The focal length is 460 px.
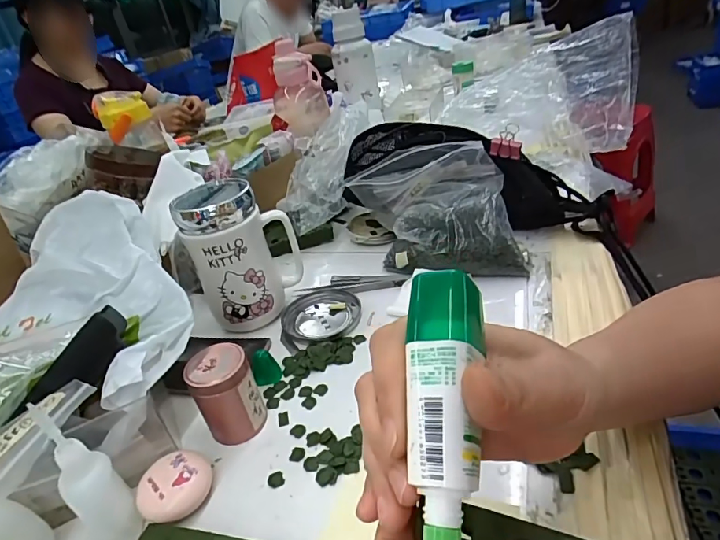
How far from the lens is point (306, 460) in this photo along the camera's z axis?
32.4cm

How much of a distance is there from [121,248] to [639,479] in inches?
16.64

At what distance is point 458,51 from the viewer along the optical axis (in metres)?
1.56

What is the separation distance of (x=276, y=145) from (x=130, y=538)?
540mm

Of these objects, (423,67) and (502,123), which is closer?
(502,123)

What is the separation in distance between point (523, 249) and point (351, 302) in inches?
7.88

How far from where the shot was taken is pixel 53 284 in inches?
15.38

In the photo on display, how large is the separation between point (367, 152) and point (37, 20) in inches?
48.75

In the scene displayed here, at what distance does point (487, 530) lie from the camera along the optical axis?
16.8 cm

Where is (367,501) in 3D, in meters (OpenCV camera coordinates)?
(0.003, 0.089, 0.177)

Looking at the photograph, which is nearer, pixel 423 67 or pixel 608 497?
pixel 608 497

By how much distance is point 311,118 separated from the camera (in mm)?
923

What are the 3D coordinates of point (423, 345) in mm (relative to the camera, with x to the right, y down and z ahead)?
(22, 26, 162)

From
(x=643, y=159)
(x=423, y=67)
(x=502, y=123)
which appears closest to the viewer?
(x=502, y=123)

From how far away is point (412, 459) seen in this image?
0.15m

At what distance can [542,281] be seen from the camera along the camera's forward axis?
452mm

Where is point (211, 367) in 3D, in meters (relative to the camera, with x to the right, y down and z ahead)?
(-0.107, 0.070, 0.329)

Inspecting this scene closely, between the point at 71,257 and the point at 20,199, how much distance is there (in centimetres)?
20.1

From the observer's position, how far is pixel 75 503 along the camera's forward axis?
26.9 centimetres

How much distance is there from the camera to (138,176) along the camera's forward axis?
0.55 meters

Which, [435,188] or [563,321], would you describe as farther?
[435,188]

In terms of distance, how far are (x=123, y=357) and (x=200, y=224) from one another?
13.9 centimetres

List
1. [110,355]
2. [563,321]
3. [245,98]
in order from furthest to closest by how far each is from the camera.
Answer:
[245,98] > [563,321] > [110,355]
